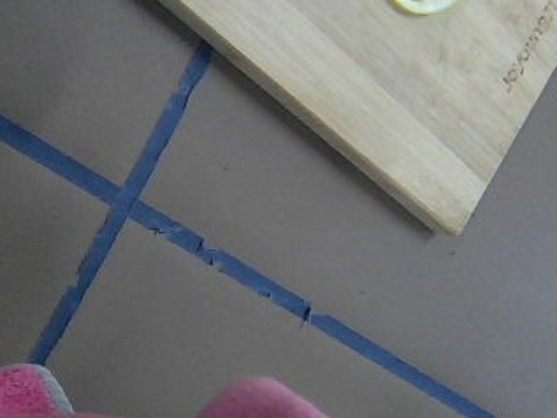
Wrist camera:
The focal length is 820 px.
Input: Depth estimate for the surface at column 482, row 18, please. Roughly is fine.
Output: around 47 centimeters
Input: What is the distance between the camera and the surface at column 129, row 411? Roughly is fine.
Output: around 40 centimeters
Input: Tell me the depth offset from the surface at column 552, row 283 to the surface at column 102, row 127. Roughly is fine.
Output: around -18 centimeters
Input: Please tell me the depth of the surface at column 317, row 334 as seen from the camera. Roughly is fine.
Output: around 46 centimeters
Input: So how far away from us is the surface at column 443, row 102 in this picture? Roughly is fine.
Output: around 46 centimeters
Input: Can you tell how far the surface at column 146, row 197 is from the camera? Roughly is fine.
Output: around 39 centimeters
